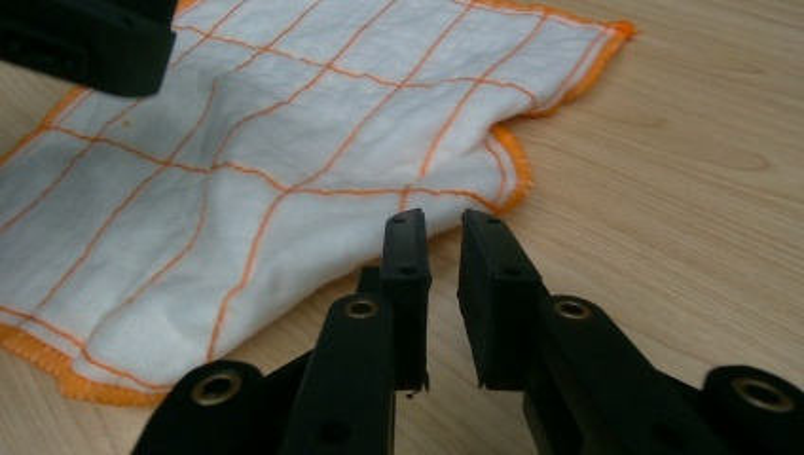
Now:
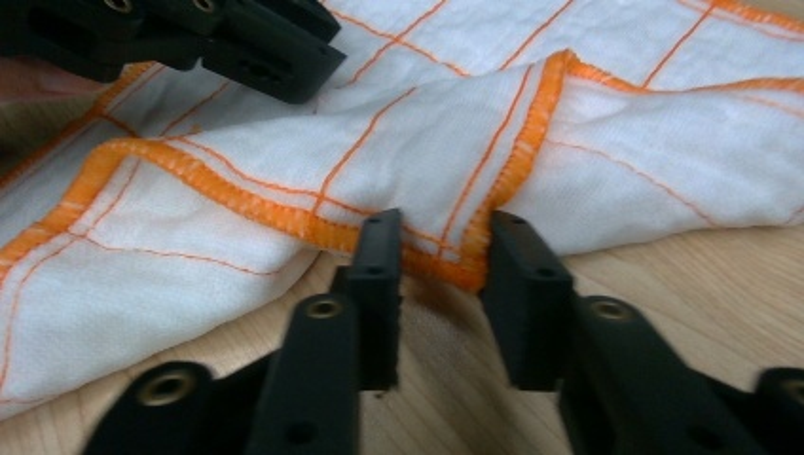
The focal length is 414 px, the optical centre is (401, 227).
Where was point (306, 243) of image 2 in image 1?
moved
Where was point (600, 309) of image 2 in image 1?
on the gripper
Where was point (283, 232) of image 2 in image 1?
moved
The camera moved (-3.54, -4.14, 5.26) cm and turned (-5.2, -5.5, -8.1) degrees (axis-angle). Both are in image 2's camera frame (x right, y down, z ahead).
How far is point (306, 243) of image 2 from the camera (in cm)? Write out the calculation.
In image 1: it moved, so can't triangulate
Depth ≈ 9.8 cm
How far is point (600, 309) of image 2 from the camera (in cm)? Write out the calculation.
In image 1: it moves with the camera, so can't triangulate
Depth ≈ 6.7 cm
